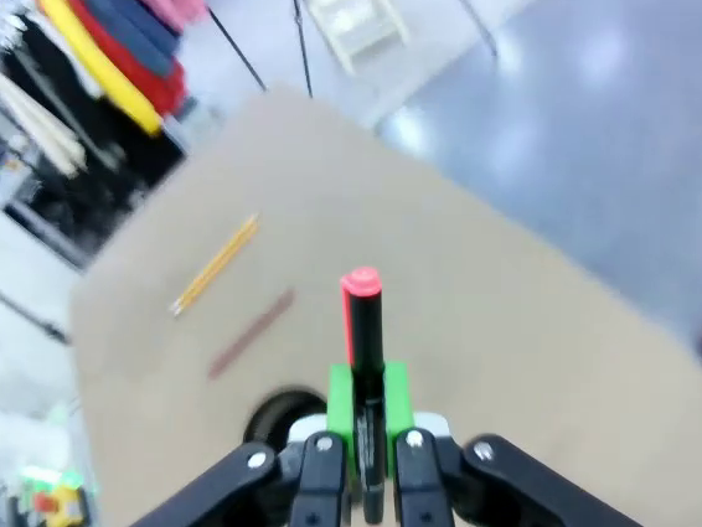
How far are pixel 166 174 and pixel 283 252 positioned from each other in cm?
153.1

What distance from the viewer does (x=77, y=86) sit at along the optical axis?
147.1cm

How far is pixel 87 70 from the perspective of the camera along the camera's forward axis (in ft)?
4.692

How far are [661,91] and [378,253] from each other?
1798mm

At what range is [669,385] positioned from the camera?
0.290m

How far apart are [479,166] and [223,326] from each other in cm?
145.6

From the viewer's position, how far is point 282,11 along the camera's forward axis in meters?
3.623

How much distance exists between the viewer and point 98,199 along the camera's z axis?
2756mm

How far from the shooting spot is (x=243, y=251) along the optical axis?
598mm

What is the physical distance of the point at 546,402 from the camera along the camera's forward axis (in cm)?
33.5

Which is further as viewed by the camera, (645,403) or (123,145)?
(123,145)

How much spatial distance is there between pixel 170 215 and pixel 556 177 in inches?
54.07

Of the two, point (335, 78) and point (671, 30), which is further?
point (335, 78)

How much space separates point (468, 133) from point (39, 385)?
2086mm

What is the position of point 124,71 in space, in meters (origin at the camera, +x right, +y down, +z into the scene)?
(-0.890, -0.750, 1.502)

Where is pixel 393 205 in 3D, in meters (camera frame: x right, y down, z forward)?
(0.050, -0.068, 0.519)

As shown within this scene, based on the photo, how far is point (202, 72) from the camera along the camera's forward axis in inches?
143.81

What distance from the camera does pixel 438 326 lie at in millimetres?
417

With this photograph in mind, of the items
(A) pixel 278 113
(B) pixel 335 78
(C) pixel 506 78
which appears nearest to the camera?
(A) pixel 278 113

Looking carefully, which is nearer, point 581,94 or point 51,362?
point 51,362

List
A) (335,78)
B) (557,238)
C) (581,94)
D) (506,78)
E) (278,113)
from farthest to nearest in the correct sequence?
(335,78)
(506,78)
(581,94)
(557,238)
(278,113)

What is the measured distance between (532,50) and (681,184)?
1071 mm

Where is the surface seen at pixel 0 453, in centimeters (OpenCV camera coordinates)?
(-66.0, 35.4, 60.5)
